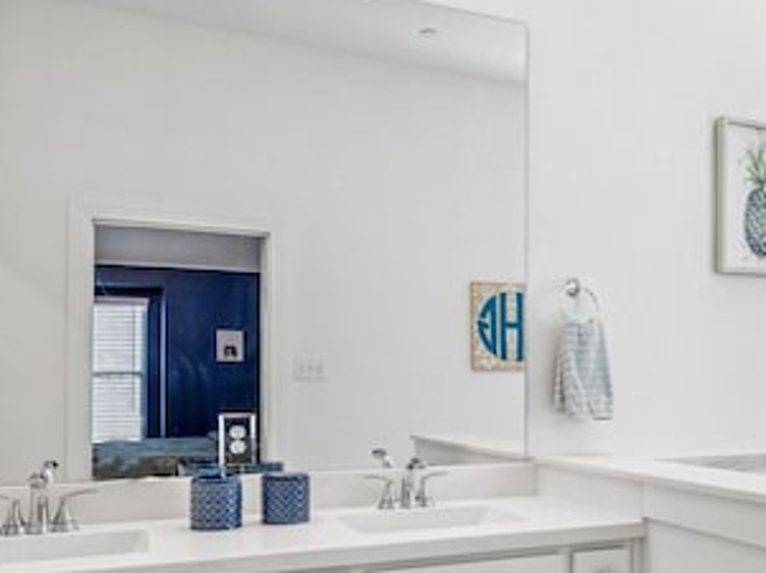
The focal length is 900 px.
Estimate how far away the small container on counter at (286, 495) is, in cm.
210.0
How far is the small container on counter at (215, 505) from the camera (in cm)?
198.0
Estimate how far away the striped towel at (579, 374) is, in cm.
255.9
